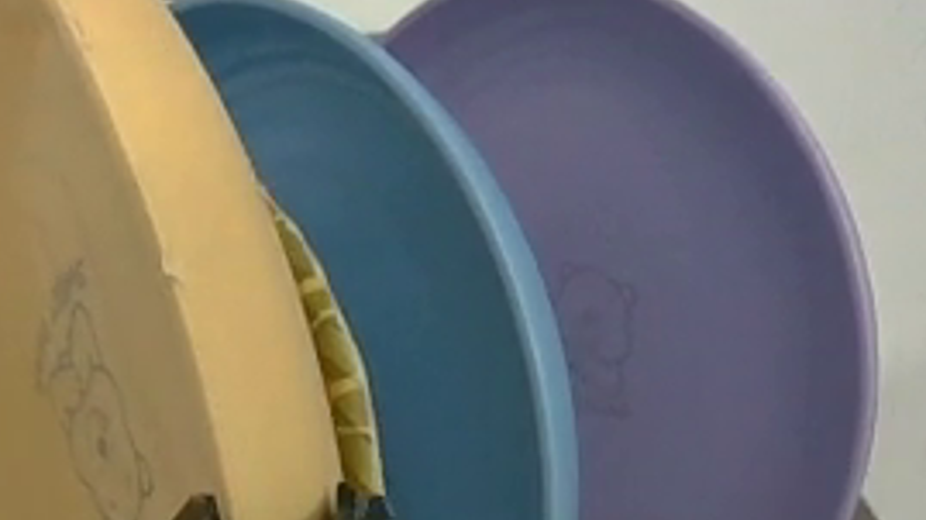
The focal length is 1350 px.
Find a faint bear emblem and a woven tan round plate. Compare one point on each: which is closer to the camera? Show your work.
Faint bear emblem: pixel (593, 304), depth ≈ 37.3 cm
Woven tan round plate: pixel (67, 328), depth ≈ 20.9 cm
Compare the depths: 20.9 < 37.3
Closer to the camera: woven tan round plate
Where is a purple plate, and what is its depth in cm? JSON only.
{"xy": [662, 173], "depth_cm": 34.3}
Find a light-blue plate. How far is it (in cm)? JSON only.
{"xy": [418, 242], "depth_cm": 28.1}
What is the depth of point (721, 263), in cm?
33.5
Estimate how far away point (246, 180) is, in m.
0.143
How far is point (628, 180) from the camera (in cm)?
35.3
